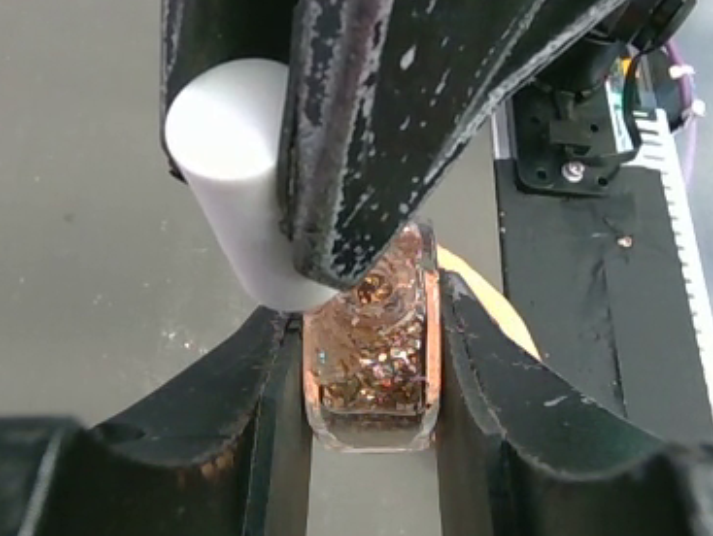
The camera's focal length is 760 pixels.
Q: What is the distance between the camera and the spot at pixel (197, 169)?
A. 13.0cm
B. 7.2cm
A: B
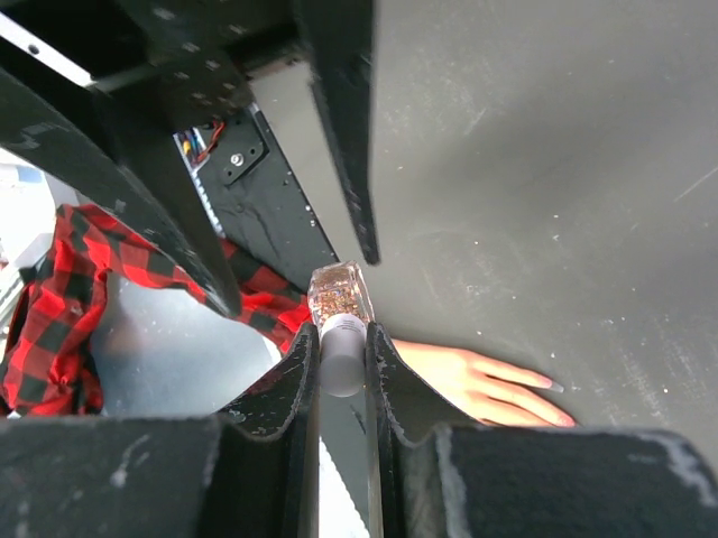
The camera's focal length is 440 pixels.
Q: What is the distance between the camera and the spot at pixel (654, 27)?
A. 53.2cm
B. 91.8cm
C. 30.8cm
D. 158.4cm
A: C
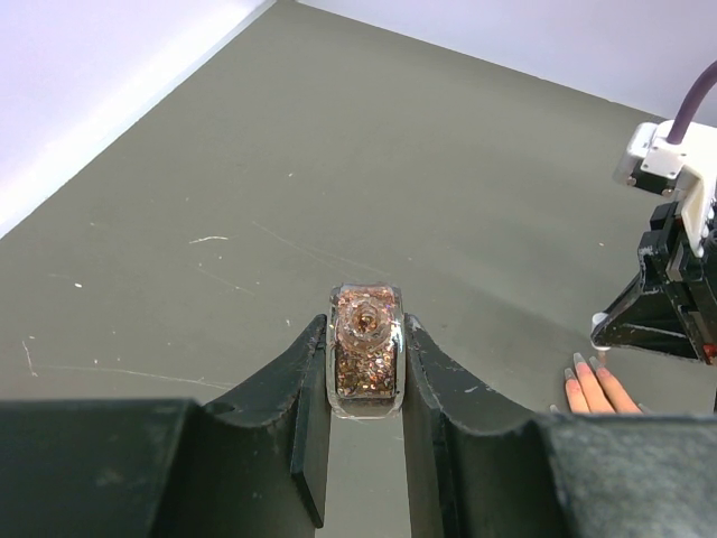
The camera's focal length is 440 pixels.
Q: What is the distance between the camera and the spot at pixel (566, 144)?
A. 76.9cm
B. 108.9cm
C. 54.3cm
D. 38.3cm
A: C
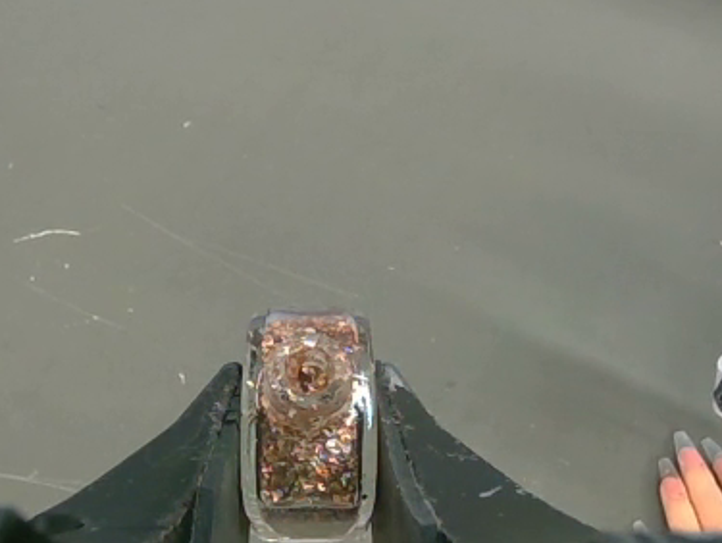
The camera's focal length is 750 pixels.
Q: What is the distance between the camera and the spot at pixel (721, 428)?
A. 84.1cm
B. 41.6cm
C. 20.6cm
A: B
